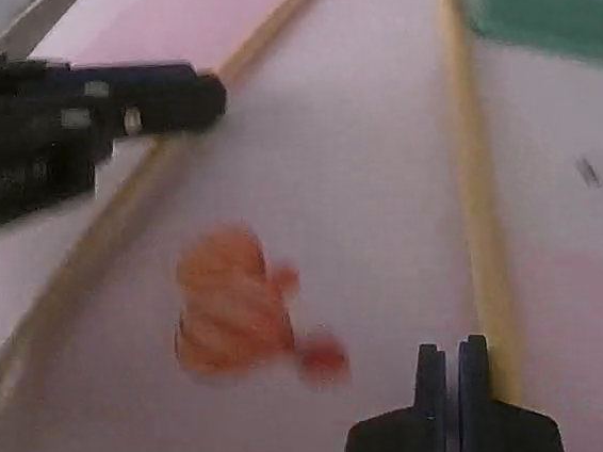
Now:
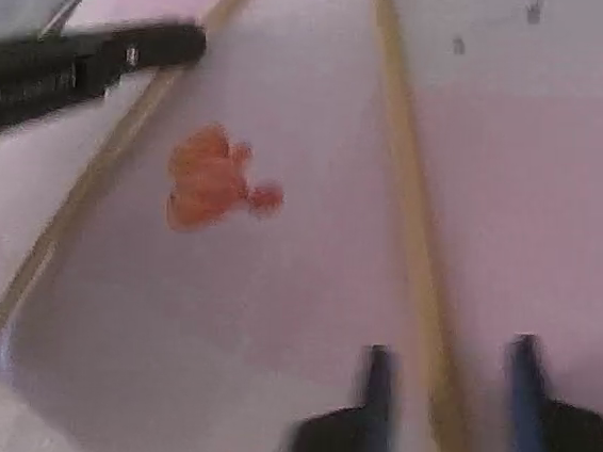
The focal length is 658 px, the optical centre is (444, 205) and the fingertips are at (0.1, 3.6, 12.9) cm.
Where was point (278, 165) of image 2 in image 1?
[335, 305]
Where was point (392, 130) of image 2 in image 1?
[478, 269]
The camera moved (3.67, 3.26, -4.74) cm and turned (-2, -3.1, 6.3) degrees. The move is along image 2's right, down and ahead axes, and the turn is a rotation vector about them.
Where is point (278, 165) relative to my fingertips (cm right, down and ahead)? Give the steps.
Match in image 1: (335, 305)
Lens distortion: small
Corrected for the turn = (335, 305) rotated by (2, 3.1, -6.3) degrees = (382, 290)
Disparity in y = 290 - 165 = 125 px
Pixels from centre = 290 - 205 = 85 px
Depth = (focal length × move down - pixels from centre × move ahead) / disparity = (658 × 3.26 - 85 × (-4.74)) / 125 = (2145.08 - (-402.9)) / 125 = 2547.98 / 125 = 20.4 cm
Right of the camera ≈ -5.3 cm
Down from the camera ≈ -1.3 cm
Offset = (right, down, depth) - fingertips = (-5.3, -1.3, 20.4) - (0.1, 3.6, 12.9) = (-5.4, -4.9, 7.5) cm
Is that point where the fingertips would close? no
